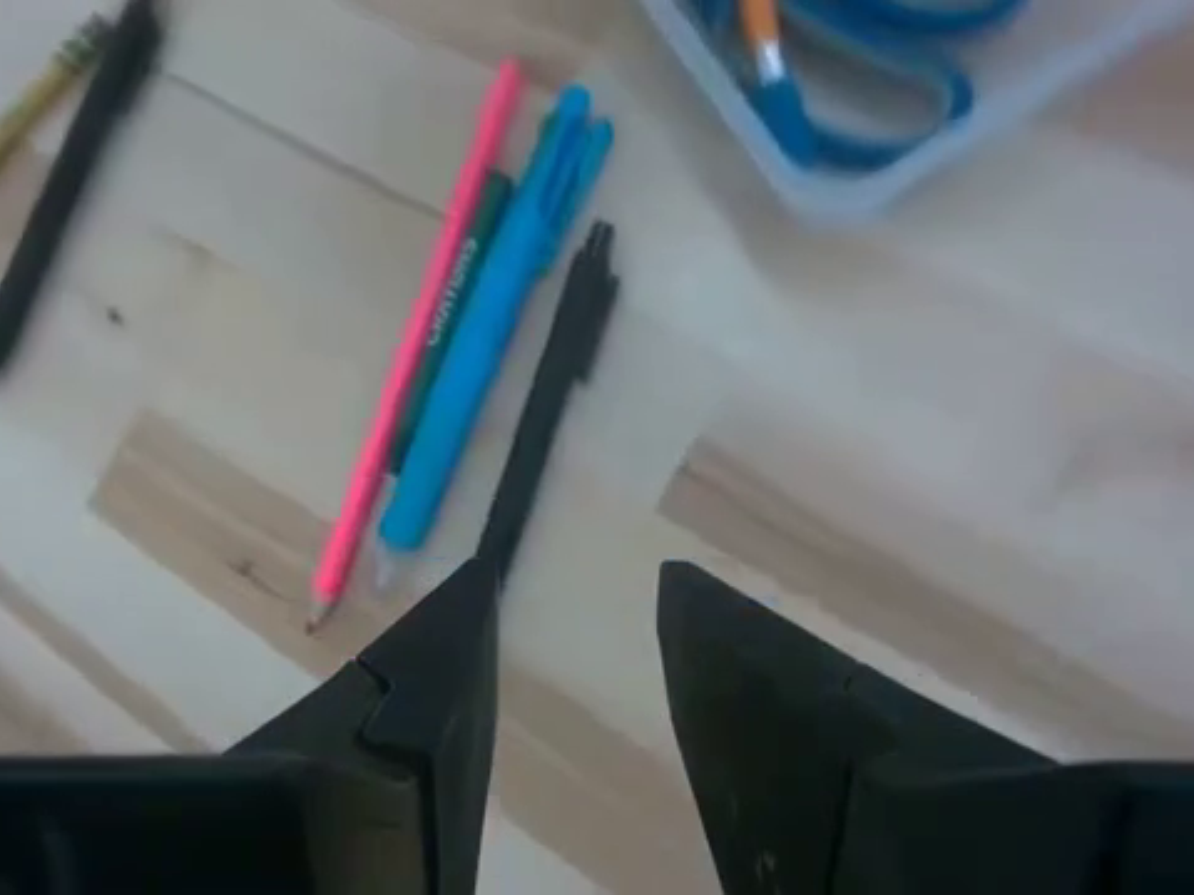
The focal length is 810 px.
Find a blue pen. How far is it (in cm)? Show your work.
Pixel: (575, 145)
Opposite edges: (378, 586), (589, 111)
Size in pixels = √((589 − 378)² + (586 − 111)²) = 520 px
Actual size ≈ 14.2 cm
Depth = focal length × actual size / size in pixels = 810 × 14.2 / 520 = 22.1 cm
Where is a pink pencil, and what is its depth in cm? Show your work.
Pixel: (496, 113)
Opposite edges: (312, 631), (515, 62)
Size in pixels = √((515 − 312)² + (631 − 62)²) = 604 px
Actual size ≈ 17.1 cm
Depth = focal length × actual size / size in pixels = 810 × 17.1 / 604 = 22.9 cm
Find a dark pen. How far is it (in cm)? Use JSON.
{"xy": [133, 45], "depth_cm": 25.7}
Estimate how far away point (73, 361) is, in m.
0.26
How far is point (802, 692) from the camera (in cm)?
6.8
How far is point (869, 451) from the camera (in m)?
0.20
